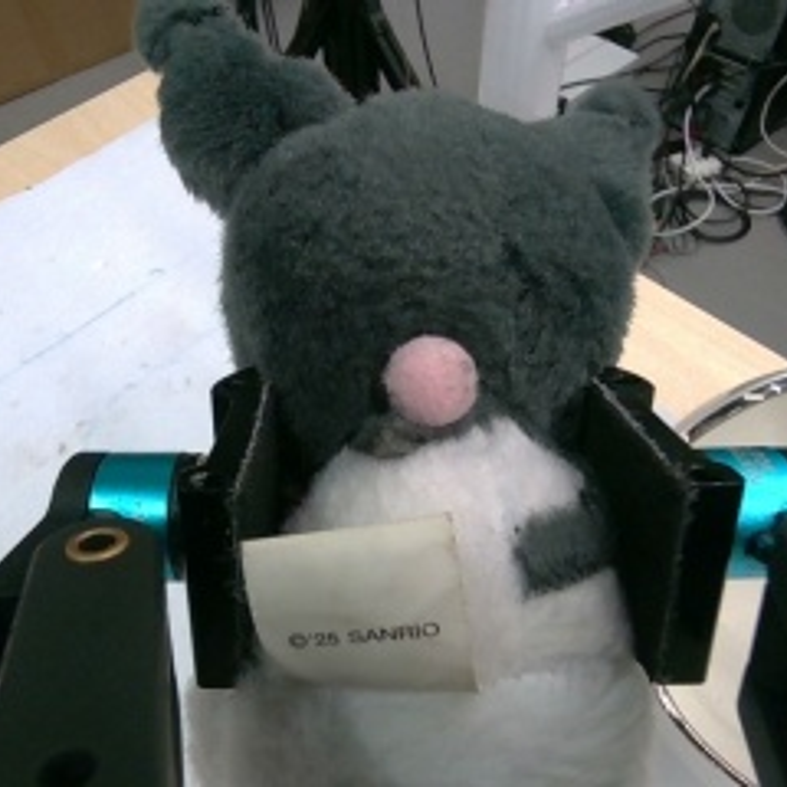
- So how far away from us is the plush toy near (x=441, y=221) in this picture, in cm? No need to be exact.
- I'd say 8 cm.
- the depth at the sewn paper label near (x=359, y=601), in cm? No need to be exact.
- Approximately 7 cm.
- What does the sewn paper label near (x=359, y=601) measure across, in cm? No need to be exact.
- Just about 2 cm.
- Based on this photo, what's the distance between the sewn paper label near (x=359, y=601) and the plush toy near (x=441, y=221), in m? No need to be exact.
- 0.04 m or so.
